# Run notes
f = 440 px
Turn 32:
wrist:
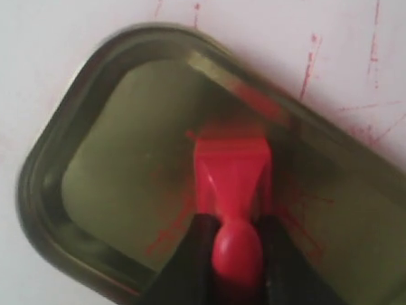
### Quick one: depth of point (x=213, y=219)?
I'd say 10.7 cm.

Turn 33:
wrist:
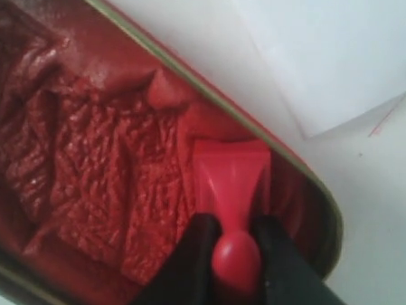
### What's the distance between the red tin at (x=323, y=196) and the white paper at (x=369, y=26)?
About 5.3 cm apart.

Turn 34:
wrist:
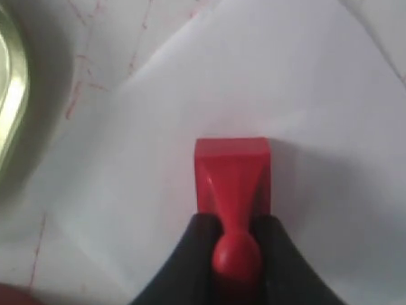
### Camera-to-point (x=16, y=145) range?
12.1 cm or so.

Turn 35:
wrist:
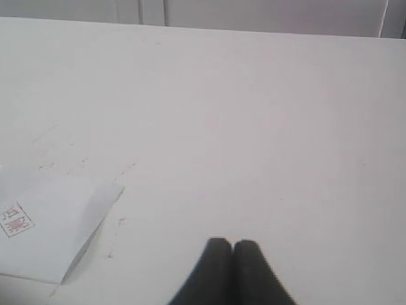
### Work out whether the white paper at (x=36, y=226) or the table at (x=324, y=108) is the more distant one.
The table, I'd say.

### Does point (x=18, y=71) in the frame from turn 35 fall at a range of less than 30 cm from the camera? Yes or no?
No.

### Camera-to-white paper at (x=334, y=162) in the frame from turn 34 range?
Close to 11.7 cm.

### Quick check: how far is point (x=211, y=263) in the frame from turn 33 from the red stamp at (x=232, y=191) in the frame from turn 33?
They're about 1.7 cm apart.

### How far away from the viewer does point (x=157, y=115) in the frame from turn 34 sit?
11.7 cm, roughly.

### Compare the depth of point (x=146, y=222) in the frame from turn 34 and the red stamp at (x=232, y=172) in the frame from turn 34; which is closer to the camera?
I'd say the red stamp at (x=232, y=172) in the frame from turn 34.

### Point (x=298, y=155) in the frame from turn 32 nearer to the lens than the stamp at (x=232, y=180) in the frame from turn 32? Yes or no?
No.

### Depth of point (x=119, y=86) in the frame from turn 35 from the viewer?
Point (x=119, y=86) in the frame from turn 35 sits about 54.8 cm away.

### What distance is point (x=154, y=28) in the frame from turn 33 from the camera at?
13.3 cm, roughly.

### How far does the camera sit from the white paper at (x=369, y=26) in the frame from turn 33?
Maybe 13.2 cm.

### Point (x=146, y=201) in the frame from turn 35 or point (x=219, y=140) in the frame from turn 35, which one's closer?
Point (x=146, y=201) in the frame from turn 35, it seems.

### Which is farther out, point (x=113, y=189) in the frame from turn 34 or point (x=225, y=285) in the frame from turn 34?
Point (x=113, y=189) in the frame from turn 34 is more distant.

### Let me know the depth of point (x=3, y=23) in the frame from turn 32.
Its depth is about 12.5 cm.

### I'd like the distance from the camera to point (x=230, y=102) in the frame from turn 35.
50.8 cm or so.

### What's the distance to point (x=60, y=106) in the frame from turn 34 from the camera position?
It's about 11.7 cm away.

